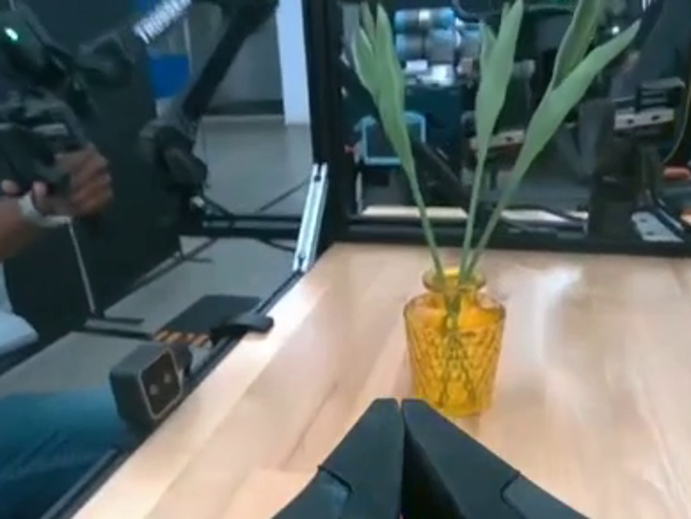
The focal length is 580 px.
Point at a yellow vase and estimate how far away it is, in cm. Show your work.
Location: (453, 317)
Opposite edges: (406, 336), (500, 350)
Size in pixels = sqrt((500 - 406)^2 + (350 - 336)^2) = 95 px
Real size ≈ 6.7 cm
Distance = focal length * real size / size in pixels = 580 * 6.7 / 95 = 40.9 cm
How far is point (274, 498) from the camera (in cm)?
35.4
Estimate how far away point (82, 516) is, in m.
0.347
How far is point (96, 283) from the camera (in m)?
2.658
